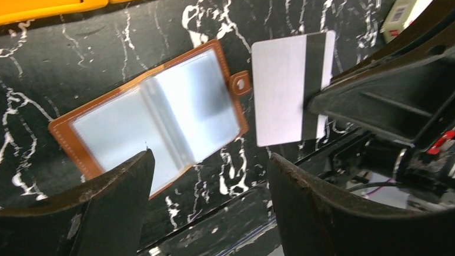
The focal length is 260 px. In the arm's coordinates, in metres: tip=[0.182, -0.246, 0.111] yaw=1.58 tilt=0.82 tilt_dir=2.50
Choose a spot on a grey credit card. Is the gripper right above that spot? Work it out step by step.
Grey credit card: at (292, 59)
Going straight down, the gripper lands at: (154, 126)
Gap right in the picture ~ 0.065 m
Gap up in the picture ~ 0.056 m
Picture right, in the arm's axes = (cos(yaw), sin(yaw)) = (cos(1.58), sin(1.58)) = (-0.009, 1.000)
Picture up, in the arm's axes = (-sin(yaw), cos(yaw)) = (-1.000, -0.009)
Move = gap right * picture right + gap up * picture up = 0.065 * (-0.009, 1.000) + 0.056 * (-1.000, -0.009) = (-0.057, 0.064) m
Target = tip + move = (0.182, -0.246) + (-0.057, 0.064) = (0.125, -0.182) m
Distance to move = sqrt((-0.057)**2 + 0.064**2) = 0.086 m
Lined up (within 0.02 m)? 0.086 >= 0.02, so no
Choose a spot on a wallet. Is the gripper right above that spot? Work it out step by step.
Wallet: at (170, 112)
Going straight down, the gripper lands at: (154, 126)
Gap right in the picture ~ 0.015 m
Gap up in the picture ~ 0.011 m
Picture right, in the arm's axes = (cos(yaw), sin(yaw)) = (cos(1.58), sin(1.58)) = (-0.009, 1.000)
Picture up, in the arm's axes = (-sin(yaw), cos(yaw)) = (-1.000, -0.009)
Move = gap right * picture right + gap up * picture up = 0.015 * (-0.009, 1.000) + 0.011 * (-1.000, -0.009) = (-0.011, 0.015) m
Target = tip + move = (0.182, -0.246) + (-0.011, 0.015) = (0.171, -0.231) m
Distance to move = sqrt((-0.011)**2 + 0.015**2) = 0.019 m
Lined up (within 0.02 m)? 0.019 < 0.02, so yes
